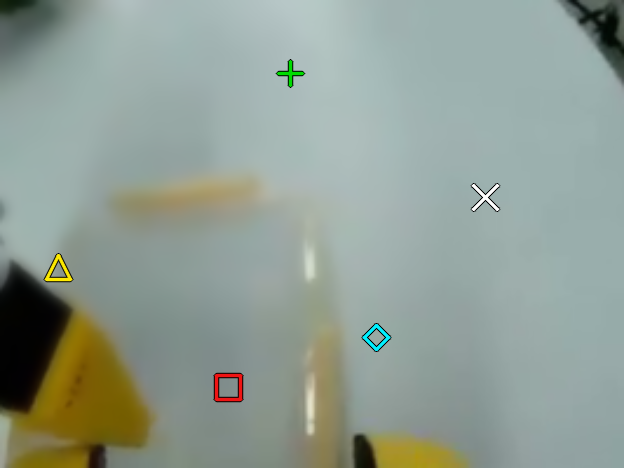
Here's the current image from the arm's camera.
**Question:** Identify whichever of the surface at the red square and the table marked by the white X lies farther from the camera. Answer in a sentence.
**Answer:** Given the surface at the red square and the table marked by the white X, the farther one from the lens is the table marked by the white X.

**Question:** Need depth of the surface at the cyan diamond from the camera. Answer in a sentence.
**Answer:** The depth of the surface at the cyan diamond is 8 inches.

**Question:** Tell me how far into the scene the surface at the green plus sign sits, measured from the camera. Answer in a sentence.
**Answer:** The z-distance from the camera to the surface at the green plus sign is 11 inches.

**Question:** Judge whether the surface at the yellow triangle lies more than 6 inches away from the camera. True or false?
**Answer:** True

